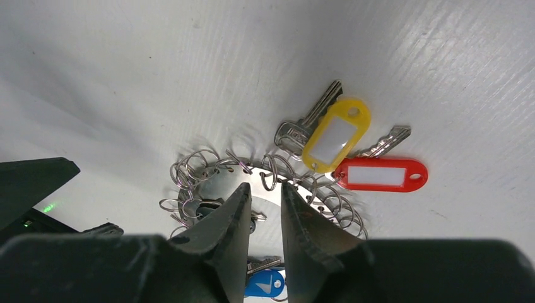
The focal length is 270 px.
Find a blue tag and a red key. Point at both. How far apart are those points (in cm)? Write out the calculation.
Blue tag: at (266, 281), depth ≈ 23.7 cm
Red key: at (385, 173), depth ≈ 14.9 cm
Offset across the image ≈ 12.0 cm
Depth offset = 23.7 - 14.9 = 8.8 cm
Total distance = sqrt(offset across the image^2 + depth offset^2) = sqrt(12.0^2 + 8.8^2) = 14.9 cm
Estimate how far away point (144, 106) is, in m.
0.179
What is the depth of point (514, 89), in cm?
11.1
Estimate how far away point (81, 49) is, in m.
0.167
